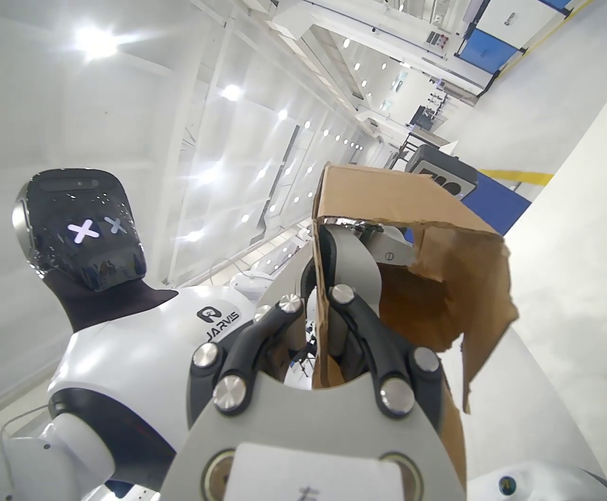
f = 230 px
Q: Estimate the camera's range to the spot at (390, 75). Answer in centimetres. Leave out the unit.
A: 632.2
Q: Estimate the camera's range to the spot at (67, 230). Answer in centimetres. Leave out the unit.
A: 31.5
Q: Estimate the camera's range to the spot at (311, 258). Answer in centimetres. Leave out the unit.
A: 11.1
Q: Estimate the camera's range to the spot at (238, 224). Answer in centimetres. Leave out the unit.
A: 555.7
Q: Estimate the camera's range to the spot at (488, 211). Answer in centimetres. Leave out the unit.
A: 112.9
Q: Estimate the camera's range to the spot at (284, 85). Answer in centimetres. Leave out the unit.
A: 485.2
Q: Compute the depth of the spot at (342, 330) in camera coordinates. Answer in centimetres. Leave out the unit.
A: 8.7
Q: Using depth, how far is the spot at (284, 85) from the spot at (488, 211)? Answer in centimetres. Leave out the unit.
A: 515.4
